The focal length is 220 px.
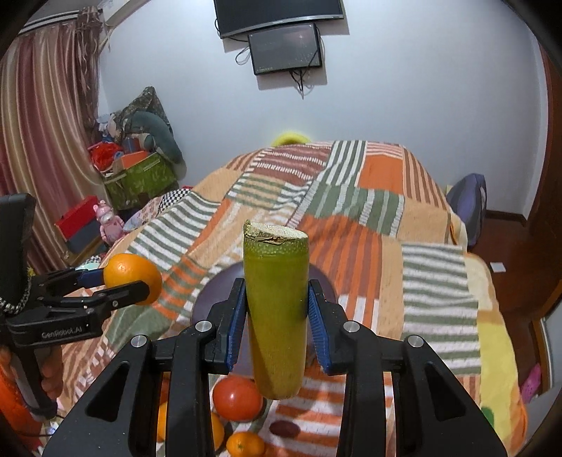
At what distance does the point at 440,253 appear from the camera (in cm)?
28.6

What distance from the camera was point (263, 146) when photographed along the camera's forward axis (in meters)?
1.362

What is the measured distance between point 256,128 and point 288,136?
8.89 inches

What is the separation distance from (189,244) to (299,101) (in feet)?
3.646

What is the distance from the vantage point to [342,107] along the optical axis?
1076 mm

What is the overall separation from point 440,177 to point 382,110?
60.5cm

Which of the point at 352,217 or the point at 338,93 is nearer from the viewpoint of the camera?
the point at 352,217

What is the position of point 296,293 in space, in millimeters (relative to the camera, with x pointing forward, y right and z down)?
(99, 10, 28)

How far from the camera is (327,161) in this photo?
1.881 feet

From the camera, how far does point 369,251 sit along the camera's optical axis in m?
0.327

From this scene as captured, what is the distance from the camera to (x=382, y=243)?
339 millimetres

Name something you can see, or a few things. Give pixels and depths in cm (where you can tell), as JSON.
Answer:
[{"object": "held orange", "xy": [132, 278], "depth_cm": 15.8}, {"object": "plate", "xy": [214, 299]}, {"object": "pink toy", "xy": [107, 218], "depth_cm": 78.7}, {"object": "dark plum", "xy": [285, 428]}]

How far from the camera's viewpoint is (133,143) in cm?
124.8

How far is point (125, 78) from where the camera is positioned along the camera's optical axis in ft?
3.804

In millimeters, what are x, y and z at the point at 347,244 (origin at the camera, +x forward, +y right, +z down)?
(359, 125, 19)

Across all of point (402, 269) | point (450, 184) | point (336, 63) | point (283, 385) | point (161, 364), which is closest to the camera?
point (161, 364)

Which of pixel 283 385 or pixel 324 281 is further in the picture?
pixel 324 281

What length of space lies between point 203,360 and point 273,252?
0.053 metres
